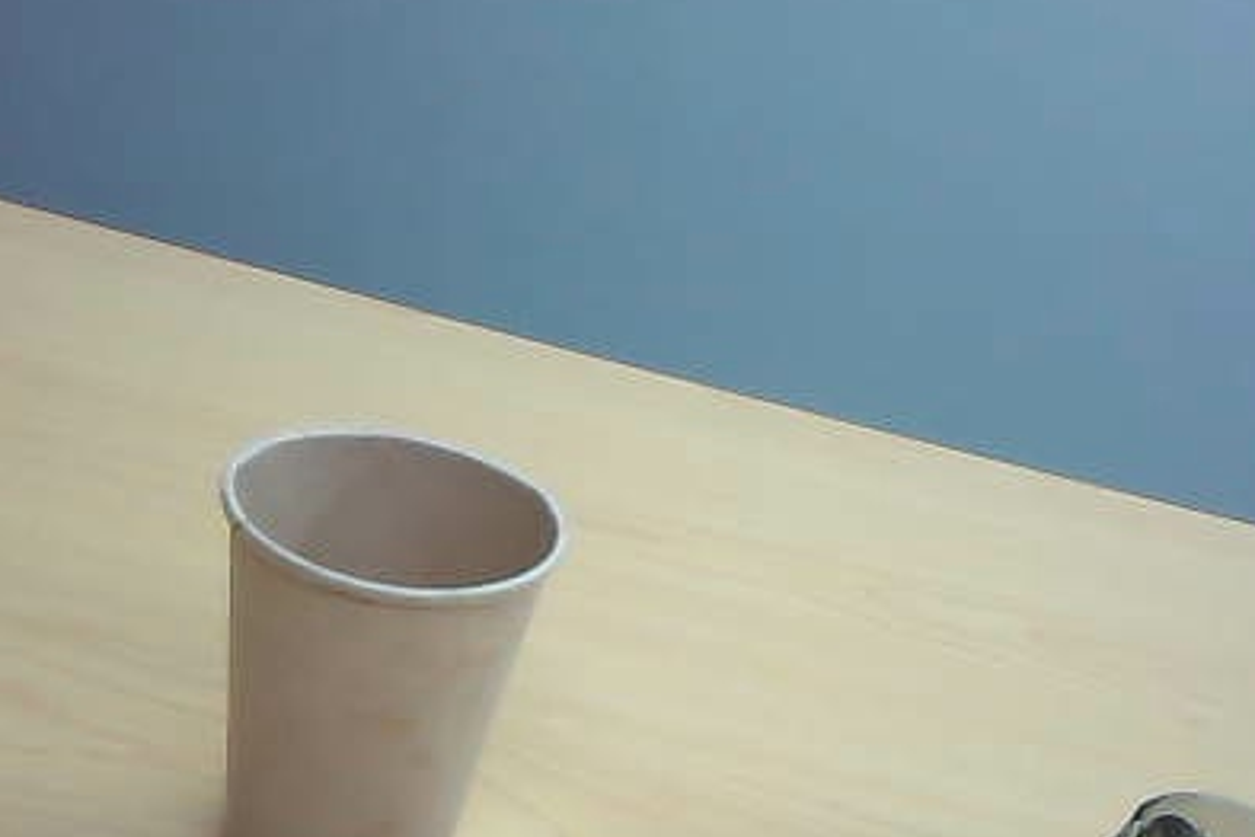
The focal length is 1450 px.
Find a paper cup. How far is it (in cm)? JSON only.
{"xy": [391, 557], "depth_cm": 34.8}
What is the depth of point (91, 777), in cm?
35.5
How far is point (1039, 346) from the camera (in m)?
0.710
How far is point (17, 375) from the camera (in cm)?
53.6
